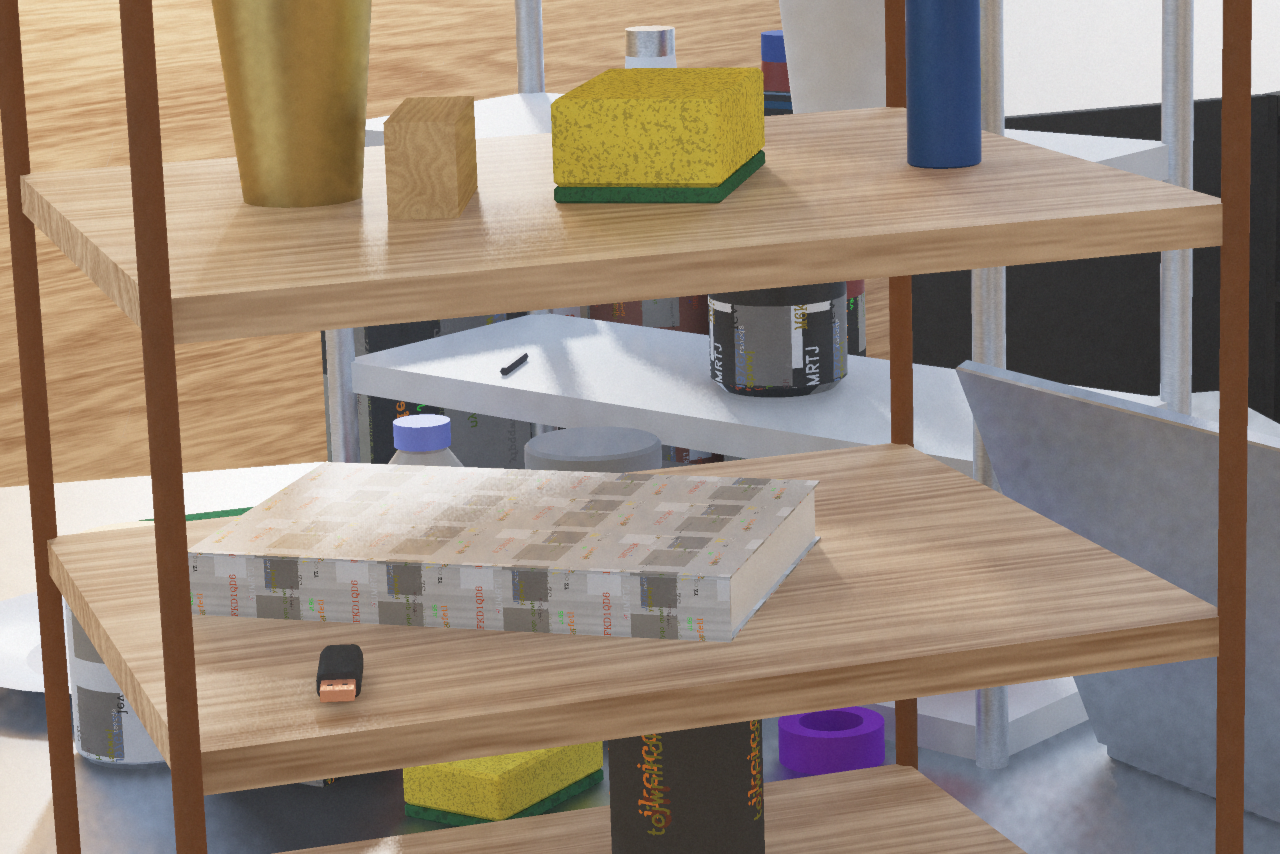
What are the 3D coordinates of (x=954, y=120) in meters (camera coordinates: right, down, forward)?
(0.123, -0.120, 1.283)

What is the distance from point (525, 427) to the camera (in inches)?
79.64

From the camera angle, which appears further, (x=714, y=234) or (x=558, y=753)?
(x=558, y=753)

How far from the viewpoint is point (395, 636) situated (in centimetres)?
122.9

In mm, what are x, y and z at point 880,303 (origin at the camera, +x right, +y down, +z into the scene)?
(404, -208, 5494)

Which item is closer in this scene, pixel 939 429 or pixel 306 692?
pixel 306 692

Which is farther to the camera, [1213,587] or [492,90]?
[492,90]

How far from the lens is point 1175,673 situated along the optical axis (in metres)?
1.493

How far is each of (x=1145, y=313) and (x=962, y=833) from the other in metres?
1.429

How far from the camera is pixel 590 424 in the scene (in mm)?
1720

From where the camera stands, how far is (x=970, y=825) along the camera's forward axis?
145.9 cm

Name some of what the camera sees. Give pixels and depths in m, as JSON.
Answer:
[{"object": "block", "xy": [430, 157], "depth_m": 1.203}]

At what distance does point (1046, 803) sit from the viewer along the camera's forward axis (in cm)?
152.9

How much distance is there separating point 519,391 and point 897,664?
59.9cm

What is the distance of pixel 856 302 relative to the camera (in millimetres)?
1948

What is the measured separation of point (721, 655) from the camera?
1.192 meters

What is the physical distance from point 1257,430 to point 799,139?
0.947 metres

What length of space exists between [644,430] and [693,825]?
0.363 meters
